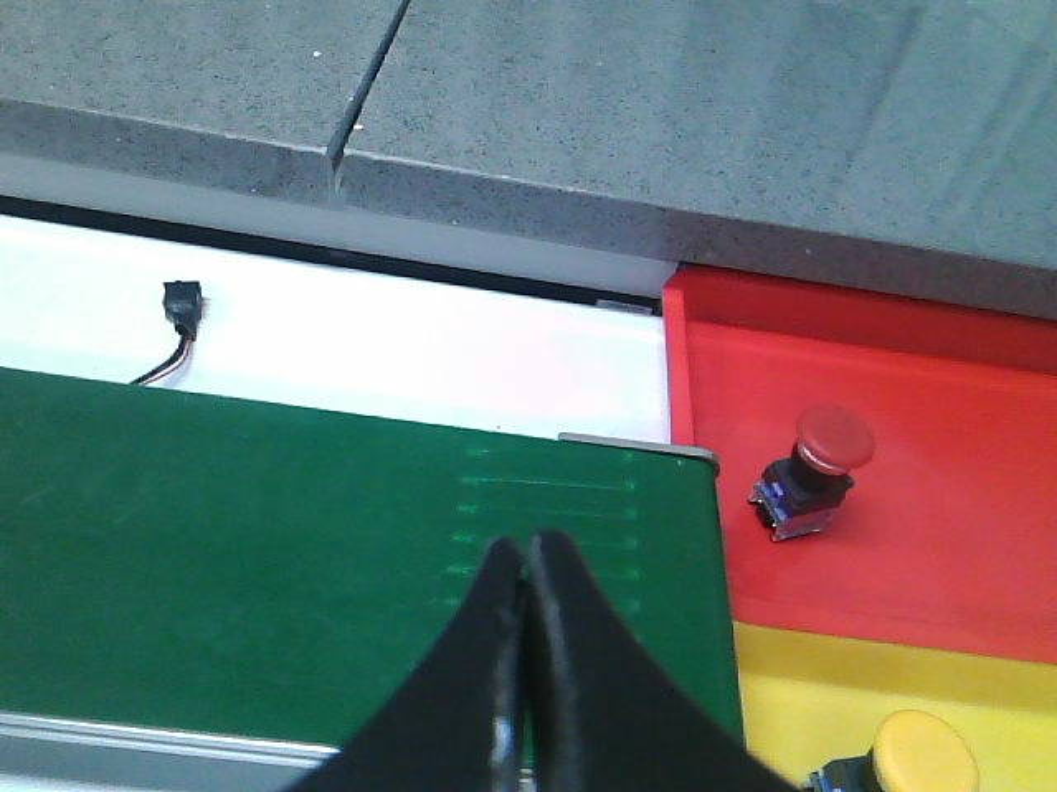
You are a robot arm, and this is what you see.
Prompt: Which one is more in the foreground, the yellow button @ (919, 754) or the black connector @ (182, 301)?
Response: yellow button

